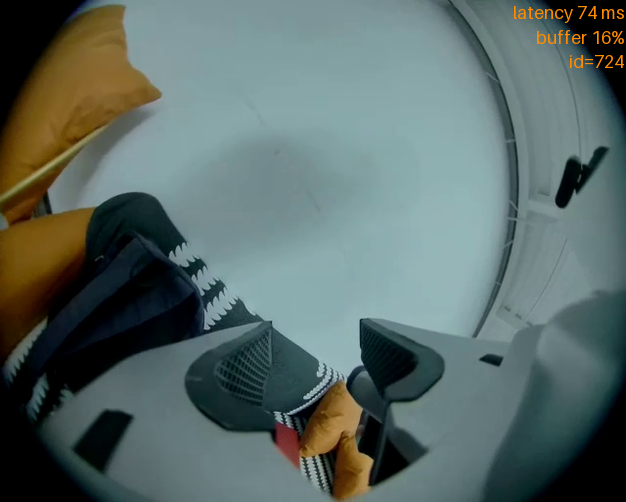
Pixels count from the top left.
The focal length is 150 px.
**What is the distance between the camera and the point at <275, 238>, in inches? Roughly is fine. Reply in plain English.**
13 inches, roughly.

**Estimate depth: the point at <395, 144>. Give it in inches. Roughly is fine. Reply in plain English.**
13 inches from the camera.

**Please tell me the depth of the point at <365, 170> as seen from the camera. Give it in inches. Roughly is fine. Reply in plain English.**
Somewhere near 14 inches.

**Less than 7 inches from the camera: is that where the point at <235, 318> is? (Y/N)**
N

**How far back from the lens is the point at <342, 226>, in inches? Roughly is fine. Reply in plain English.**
Looks like 15 inches.

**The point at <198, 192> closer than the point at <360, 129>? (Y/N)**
Y

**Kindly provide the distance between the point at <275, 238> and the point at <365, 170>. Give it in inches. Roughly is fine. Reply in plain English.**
It comes to 11 inches.

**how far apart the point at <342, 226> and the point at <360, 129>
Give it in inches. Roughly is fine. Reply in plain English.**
Estimated: 10 inches.

